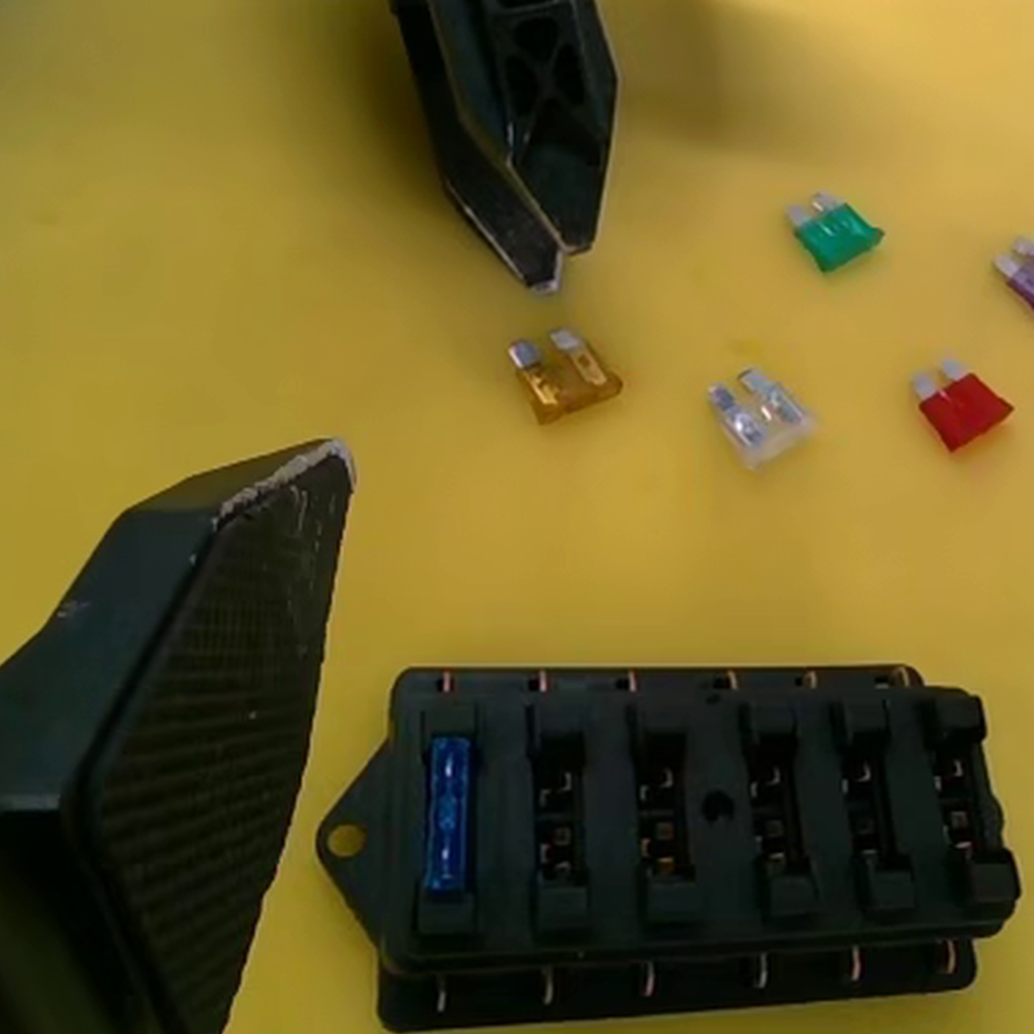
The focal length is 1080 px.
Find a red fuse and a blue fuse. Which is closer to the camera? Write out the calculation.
Red fuse: pixel (964, 410), depth ~ 23.1 cm
Blue fuse: pixel (451, 752), depth ~ 15.2 cm
Compare the depths: 15.2 < 23.1
Closer to the camera: blue fuse
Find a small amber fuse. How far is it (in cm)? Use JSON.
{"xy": [566, 379], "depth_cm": 21.3}
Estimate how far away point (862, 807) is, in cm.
16.3
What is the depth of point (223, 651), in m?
0.072
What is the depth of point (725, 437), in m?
0.224
